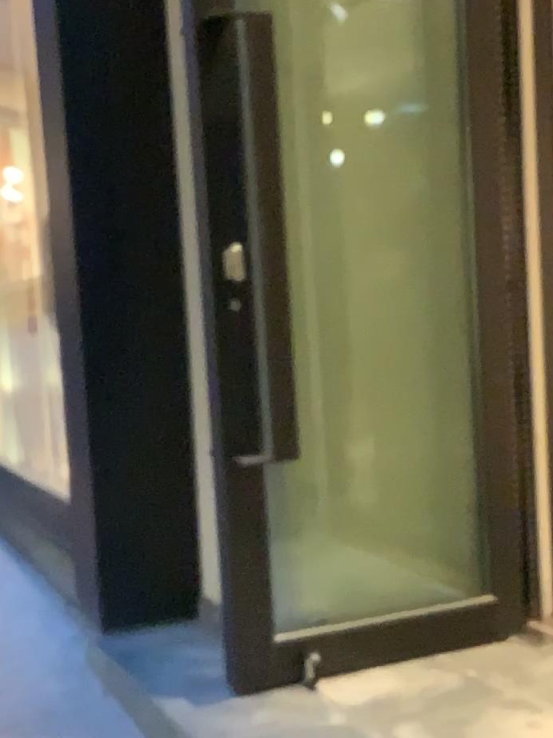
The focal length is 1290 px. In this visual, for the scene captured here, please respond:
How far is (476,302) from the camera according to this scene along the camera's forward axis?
3.33 m

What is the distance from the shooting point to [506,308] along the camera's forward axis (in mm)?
3295

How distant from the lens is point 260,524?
304cm

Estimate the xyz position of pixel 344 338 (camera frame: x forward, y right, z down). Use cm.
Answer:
(322, 17, -8)

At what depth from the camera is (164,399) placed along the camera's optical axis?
11.8 feet

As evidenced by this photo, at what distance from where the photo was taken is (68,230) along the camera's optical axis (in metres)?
3.49

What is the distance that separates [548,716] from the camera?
8.90 feet

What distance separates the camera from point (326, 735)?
2691mm

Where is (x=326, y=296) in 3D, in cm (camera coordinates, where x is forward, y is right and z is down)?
(320, 12, -18)

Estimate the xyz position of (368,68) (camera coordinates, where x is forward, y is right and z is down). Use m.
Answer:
(3.21, 0.23, -0.75)

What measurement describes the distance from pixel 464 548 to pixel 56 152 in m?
1.51

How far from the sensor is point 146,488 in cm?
360

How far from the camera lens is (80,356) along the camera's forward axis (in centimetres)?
351
